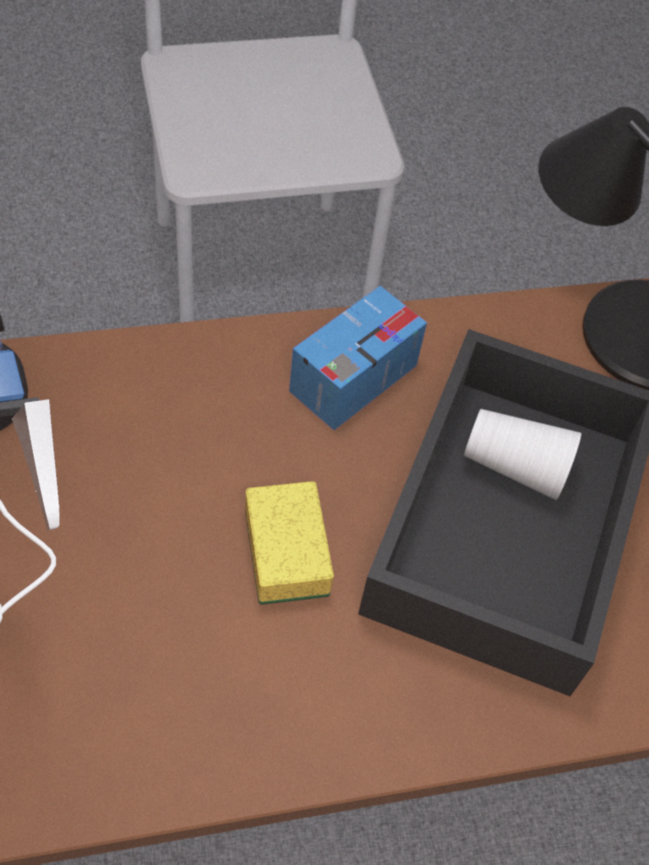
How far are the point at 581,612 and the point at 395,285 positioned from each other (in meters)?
1.55

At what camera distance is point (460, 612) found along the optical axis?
0.93 m

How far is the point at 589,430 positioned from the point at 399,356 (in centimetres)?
21.2

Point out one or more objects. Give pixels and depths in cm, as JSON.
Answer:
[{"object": "box", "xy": [356, 356], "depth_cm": 107.8}]

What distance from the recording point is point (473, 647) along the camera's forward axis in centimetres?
97.0

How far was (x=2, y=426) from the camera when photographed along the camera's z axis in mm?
1075

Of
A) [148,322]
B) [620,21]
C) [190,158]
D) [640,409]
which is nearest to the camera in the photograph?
[640,409]

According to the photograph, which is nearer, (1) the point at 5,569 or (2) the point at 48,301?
(1) the point at 5,569

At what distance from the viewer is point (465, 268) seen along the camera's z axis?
252.0 cm

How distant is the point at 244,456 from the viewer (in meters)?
1.09

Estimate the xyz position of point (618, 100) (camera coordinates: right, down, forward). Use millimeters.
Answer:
(770, -872, 2905)

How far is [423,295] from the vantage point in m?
2.46

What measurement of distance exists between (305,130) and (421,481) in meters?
1.21

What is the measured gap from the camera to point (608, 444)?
1129 mm

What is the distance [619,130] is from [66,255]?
63.88 inches

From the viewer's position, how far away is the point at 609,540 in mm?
993

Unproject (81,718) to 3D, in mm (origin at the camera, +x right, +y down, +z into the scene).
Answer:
(-204, 240, 929)
